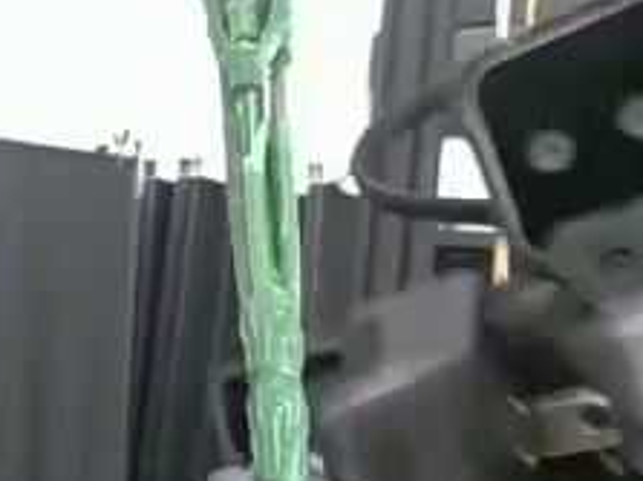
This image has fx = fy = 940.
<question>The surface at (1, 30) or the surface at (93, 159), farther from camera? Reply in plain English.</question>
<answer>That would be the surface at (1, 30).</answer>
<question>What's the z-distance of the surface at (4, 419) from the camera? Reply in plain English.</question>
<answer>Estimated at 2.3 m.</answer>
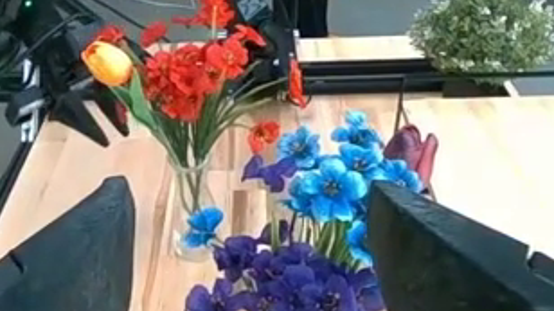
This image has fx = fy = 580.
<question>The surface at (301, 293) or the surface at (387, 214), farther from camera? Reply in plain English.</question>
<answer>That would be the surface at (301, 293).</answer>
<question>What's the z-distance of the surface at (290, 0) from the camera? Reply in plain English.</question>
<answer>Estimated at 1.4 m.</answer>
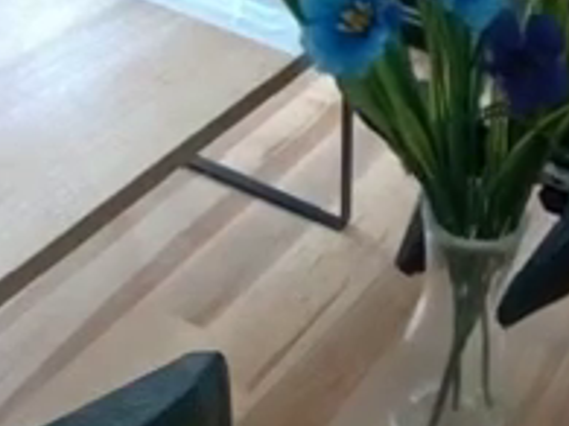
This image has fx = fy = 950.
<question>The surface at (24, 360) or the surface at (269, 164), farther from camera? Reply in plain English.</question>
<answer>That would be the surface at (269, 164).</answer>
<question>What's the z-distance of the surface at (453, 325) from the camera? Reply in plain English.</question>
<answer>Estimated at 0.5 m.</answer>
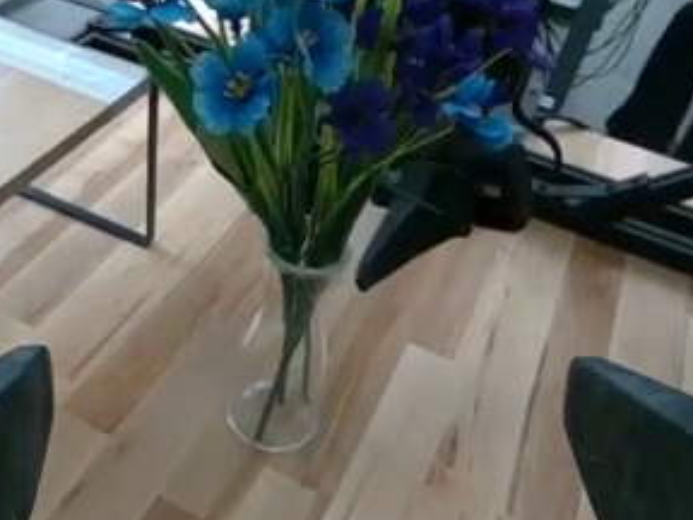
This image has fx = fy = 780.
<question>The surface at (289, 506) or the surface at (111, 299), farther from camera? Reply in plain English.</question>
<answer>That would be the surface at (111, 299).</answer>
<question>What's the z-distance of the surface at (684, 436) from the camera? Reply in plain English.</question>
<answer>Estimated at 0.1 m.</answer>
